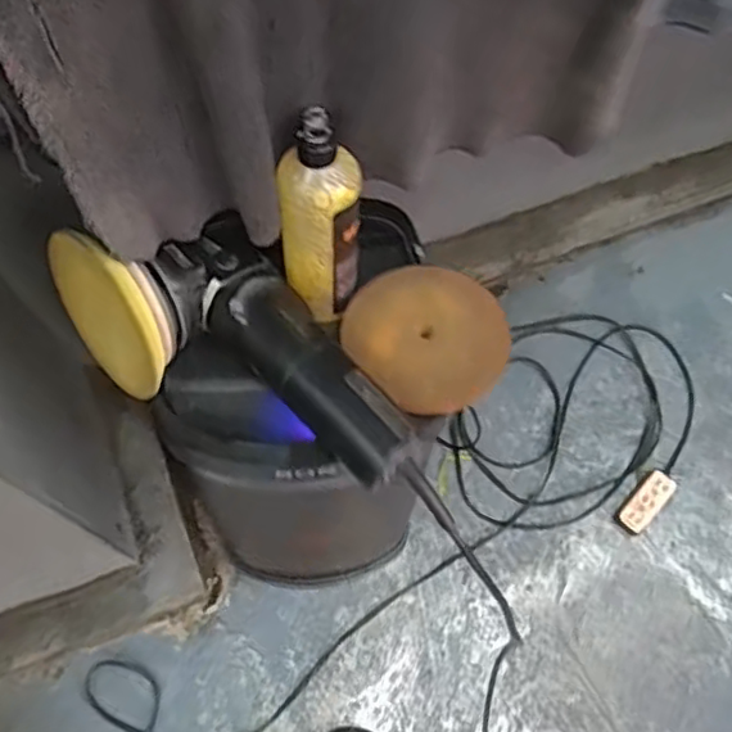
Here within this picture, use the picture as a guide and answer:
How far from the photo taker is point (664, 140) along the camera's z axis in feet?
4.158

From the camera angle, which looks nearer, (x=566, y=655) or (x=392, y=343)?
(x=392, y=343)

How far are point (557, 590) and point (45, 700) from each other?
742mm

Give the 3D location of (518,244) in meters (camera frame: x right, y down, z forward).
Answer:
(0.253, -0.202, 1.279)

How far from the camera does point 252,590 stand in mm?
1121

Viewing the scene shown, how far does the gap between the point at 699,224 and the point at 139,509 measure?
1.036 meters

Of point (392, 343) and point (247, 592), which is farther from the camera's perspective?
point (247, 592)

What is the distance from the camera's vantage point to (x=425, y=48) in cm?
53.5

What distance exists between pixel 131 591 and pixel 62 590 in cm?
9.3

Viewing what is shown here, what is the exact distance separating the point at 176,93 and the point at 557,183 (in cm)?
88.7

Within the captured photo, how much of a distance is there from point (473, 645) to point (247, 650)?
328 millimetres

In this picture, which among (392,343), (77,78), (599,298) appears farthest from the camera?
(599,298)

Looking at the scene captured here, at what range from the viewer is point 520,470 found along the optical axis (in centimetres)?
119.8

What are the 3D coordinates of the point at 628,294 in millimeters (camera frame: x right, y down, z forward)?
(448, -122, 1312)

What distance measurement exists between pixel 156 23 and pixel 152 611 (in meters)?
0.861

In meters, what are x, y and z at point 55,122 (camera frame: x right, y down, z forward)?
(-0.181, -0.142, 0.448)

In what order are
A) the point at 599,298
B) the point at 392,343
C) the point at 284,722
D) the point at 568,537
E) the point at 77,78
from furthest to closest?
the point at 599,298 > the point at 568,537 > the point at 284,722 > the point at 392,343 > the point at 77,78

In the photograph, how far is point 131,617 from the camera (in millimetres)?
1075

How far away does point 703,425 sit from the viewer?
4.009 ft

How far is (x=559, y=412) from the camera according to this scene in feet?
4.039

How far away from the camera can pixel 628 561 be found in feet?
3.819

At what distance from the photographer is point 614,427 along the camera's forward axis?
123.0 centimetres

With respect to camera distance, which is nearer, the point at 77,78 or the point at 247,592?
the point at 77,78
